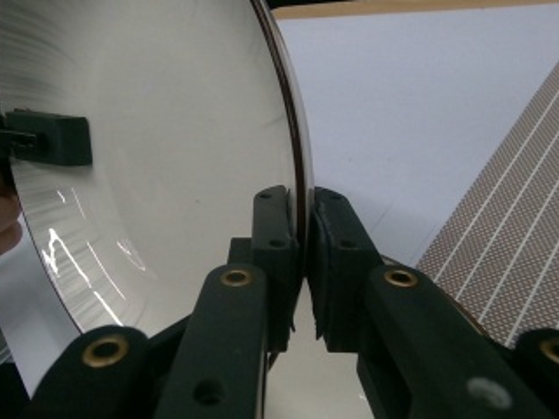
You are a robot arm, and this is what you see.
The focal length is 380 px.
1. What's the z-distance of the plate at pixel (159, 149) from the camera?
16.3 centimeters
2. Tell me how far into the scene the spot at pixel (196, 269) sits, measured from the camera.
16.4 centimeters
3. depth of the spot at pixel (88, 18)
16.3 centimeters
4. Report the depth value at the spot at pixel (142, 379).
5.3 centimeters
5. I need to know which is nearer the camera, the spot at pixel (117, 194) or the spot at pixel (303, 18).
The spot at pixel (117, 194)
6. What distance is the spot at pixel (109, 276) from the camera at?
18.7 centimeters
